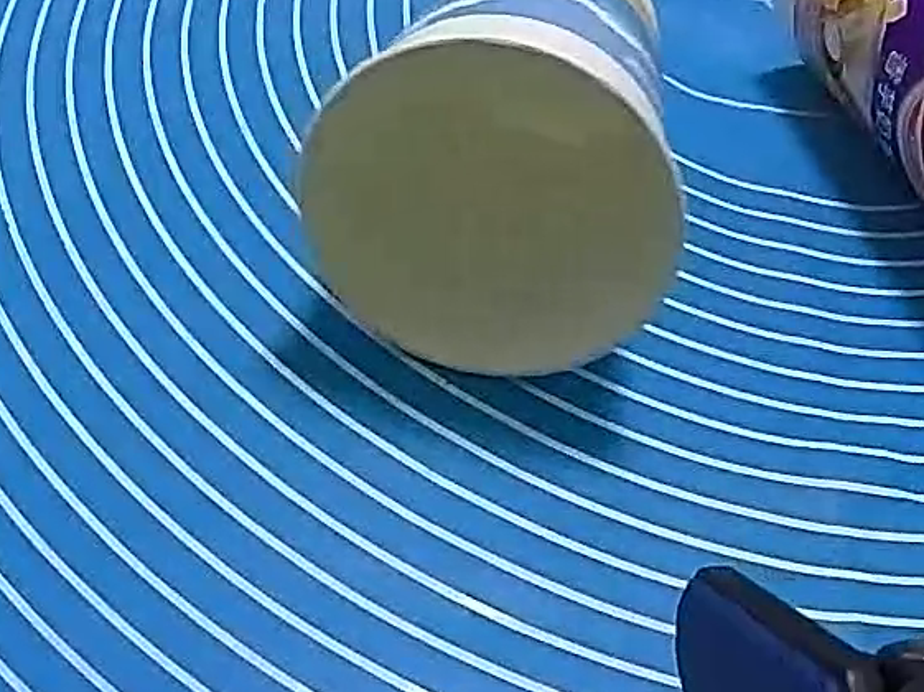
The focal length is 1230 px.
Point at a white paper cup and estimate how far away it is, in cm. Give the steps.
Location: (490, 178)
Opposite edges: (297, 185), (663, 134)
Size in pixels = sqrt((663 - 297)^2 + (185 - 134)^2) = 370 px
Actual size: about 6.3 cm
Distance = focal length * actual size / size in pixels = 1230 * 6.3 / 370 = 20.9 cm
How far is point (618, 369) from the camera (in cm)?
23.8
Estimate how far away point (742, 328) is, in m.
0.25
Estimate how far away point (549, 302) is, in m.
0.21
